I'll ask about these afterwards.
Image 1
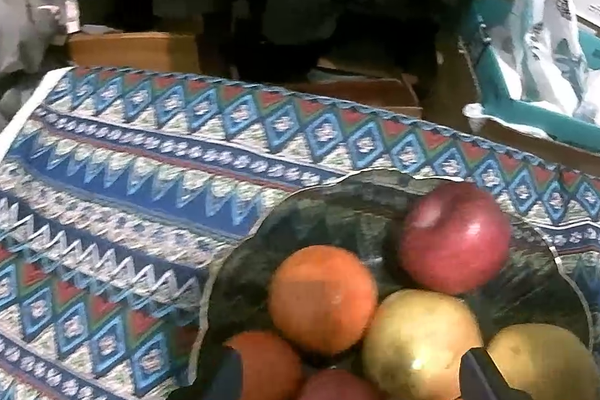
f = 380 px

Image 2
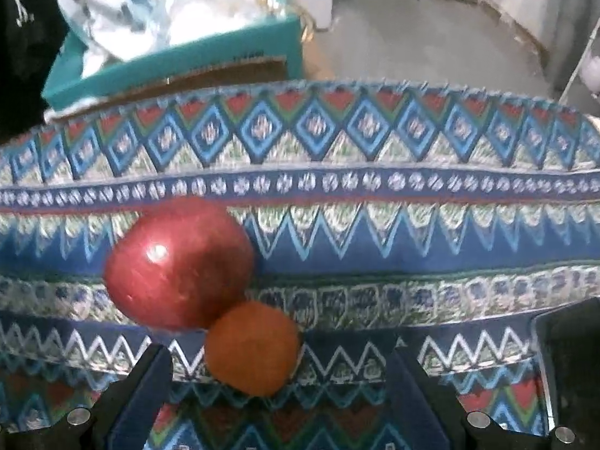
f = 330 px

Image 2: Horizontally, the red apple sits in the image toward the left.
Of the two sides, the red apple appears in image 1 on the right.
